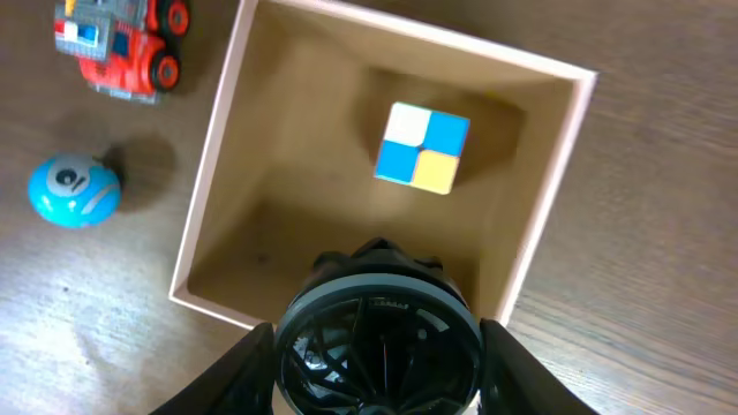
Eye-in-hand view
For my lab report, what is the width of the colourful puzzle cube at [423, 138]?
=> About 50 mm
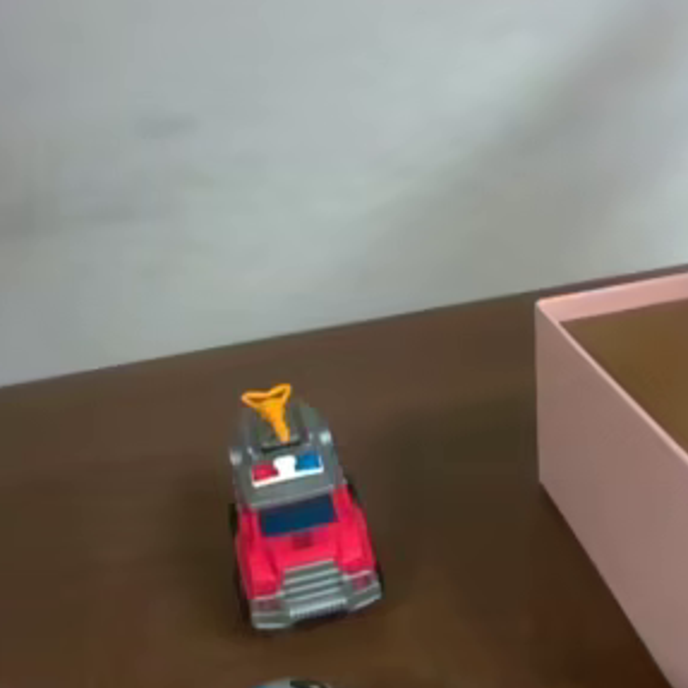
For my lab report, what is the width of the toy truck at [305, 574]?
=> About 56 mm
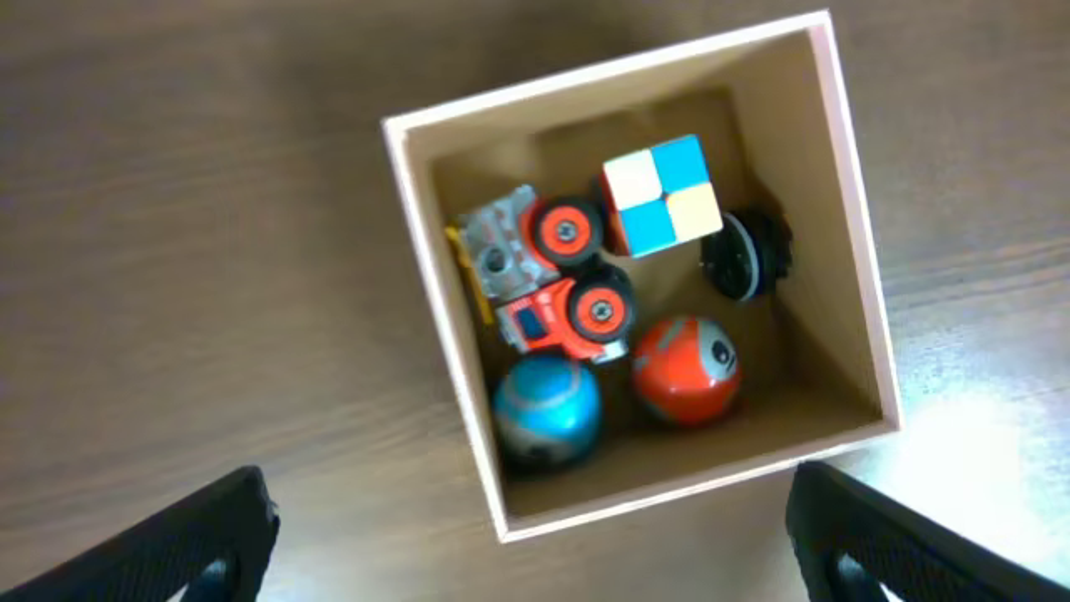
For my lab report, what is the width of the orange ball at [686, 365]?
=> About 55 mm
